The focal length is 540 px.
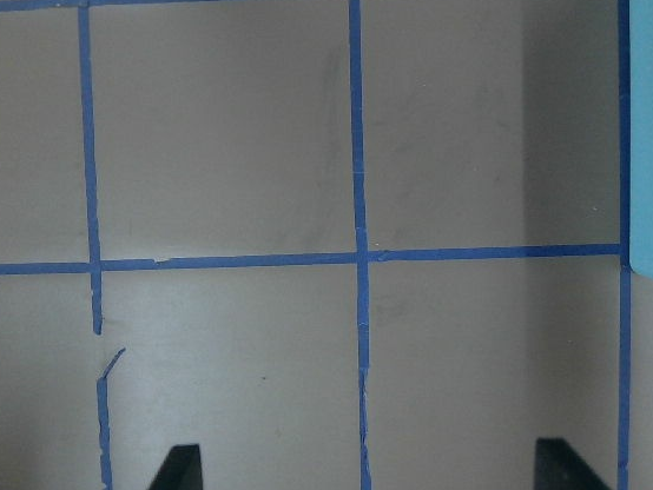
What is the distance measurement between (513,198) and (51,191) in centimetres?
42.5

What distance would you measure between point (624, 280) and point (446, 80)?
9.67 inches

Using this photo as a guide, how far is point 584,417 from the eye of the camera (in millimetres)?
506

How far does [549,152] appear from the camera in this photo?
19.42 inches

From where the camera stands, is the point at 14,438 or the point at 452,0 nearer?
the point at 452,0

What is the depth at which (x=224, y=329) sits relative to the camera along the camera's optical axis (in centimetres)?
50.9

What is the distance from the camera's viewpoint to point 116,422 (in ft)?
1.695

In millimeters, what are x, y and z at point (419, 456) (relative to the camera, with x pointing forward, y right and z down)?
(511, 87, 200)

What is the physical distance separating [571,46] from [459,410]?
34.7 centimetres

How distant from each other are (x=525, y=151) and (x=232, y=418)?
1.204 feet

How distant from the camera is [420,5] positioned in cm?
48.9

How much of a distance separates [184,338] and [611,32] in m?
0.478

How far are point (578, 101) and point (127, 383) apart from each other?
49.0cm

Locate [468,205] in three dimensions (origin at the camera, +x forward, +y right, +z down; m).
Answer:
(0.498, 0.130, -0.036)

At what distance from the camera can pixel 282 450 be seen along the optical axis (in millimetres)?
514

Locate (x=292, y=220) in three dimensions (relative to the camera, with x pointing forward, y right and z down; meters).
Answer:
(0.502, -0.031, -0.022)

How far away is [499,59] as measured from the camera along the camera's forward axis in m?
0.490

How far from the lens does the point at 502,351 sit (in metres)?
0.504

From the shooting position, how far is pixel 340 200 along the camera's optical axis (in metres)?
0.500
